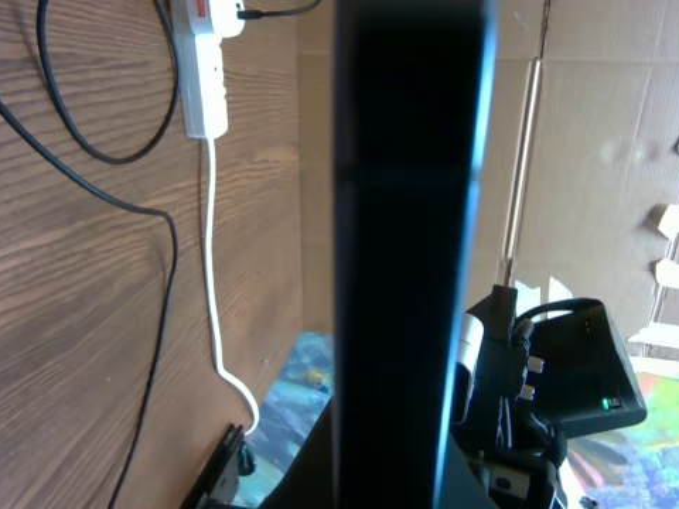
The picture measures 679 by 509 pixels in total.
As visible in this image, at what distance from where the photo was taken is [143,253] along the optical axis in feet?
1.45

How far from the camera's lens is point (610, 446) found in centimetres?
103.9

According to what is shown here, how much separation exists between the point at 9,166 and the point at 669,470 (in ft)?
4.43

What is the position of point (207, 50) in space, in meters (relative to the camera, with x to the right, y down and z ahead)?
(-0.135, -0.209, 0.475)

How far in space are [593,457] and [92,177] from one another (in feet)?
3.90

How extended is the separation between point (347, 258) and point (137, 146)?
0.42 metres

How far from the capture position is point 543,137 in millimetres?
828

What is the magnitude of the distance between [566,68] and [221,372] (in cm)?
75.5

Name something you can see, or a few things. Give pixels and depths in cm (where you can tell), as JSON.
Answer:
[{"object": "phone", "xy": [409, 212], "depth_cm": 4.7}, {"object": "thick white cord", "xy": [208, 255]}]

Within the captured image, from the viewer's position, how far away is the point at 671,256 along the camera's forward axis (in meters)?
0.86

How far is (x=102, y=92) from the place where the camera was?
370mm

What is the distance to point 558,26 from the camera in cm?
76.7

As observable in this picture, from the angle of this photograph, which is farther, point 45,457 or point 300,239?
point 300,239

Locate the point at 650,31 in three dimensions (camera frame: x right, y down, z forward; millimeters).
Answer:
(525, -377, 746)

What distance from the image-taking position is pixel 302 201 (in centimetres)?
97.1

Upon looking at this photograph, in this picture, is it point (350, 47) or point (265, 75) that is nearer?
point (350, 47)

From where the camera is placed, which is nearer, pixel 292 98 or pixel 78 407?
pixel 78 407

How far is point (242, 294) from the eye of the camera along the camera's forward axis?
68.9 cm
